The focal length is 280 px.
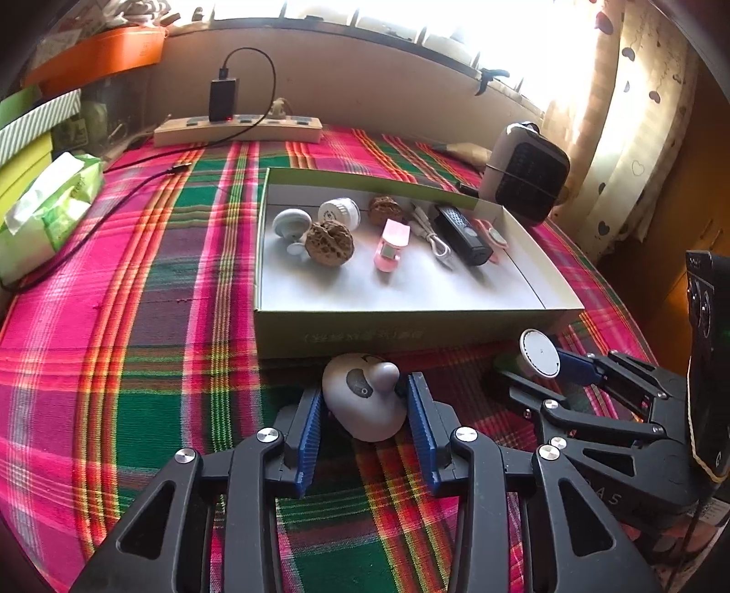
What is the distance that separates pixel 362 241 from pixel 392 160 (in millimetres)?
243

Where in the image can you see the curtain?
[639,114]

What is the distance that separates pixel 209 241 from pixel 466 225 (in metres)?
0.208

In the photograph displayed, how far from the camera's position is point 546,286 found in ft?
0.724

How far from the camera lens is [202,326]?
131mm

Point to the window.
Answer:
[524,41]

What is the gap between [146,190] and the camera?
0.193 meters

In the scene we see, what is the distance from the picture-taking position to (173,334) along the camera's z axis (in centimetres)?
12.3

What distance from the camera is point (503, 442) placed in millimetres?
131

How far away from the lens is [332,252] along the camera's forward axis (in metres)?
0.165

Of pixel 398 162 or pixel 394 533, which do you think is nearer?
pixel 394 533

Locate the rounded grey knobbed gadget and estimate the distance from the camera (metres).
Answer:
(365, 397), 0.108 metres

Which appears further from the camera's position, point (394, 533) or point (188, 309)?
point (188, 309)

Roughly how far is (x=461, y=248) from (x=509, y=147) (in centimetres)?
18.9

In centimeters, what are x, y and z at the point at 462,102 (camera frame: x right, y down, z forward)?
(21.4, -45.7, 46.7)

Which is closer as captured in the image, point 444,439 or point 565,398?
point 444,439

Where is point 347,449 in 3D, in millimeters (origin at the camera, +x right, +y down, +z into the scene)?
(-8, 61, 113)

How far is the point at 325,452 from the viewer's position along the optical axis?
4.30 inches

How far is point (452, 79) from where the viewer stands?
0.424 meters

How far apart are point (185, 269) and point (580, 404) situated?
0.980ft
